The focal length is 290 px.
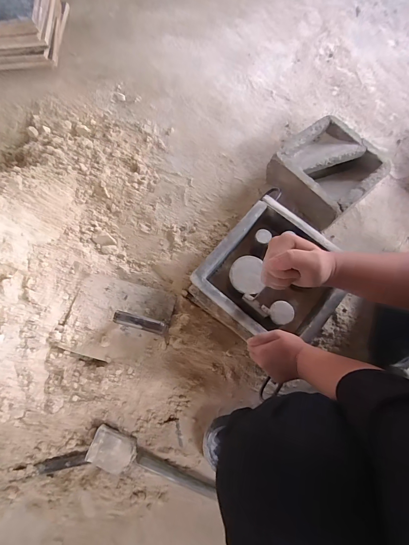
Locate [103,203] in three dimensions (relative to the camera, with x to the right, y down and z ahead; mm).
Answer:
(-244, -168, 712)

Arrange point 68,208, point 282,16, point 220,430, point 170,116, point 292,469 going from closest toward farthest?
point 292,469
point 220,430
point 68,208
point 170,116
point 282,16

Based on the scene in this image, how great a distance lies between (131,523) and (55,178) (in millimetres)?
705

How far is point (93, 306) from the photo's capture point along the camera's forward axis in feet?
2.021

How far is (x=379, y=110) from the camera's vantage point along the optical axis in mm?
805

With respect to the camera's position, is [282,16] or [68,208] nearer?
[68,208]

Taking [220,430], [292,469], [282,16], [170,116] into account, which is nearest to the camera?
[292,469]

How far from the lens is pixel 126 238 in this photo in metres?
0.704

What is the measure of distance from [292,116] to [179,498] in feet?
3.074

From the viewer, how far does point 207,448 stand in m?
0.548

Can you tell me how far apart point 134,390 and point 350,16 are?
125.2cm

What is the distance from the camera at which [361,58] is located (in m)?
0.869

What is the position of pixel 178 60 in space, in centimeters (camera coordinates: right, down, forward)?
(-7.4, -59.9, 83.0)

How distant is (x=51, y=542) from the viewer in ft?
1.744

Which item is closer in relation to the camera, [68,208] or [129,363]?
[129,363]

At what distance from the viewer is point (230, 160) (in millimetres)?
762

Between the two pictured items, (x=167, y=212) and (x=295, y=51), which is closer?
(x=167, y=212)

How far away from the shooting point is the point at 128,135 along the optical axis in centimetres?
77.4

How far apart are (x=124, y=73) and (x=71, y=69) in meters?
0.147

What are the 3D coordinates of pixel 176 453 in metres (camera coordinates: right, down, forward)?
(-0.054, 0.348, 0.566)

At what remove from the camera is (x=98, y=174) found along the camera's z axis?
0.702 meters

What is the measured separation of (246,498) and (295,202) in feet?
1.957

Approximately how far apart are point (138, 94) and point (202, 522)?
99.3 centimetres
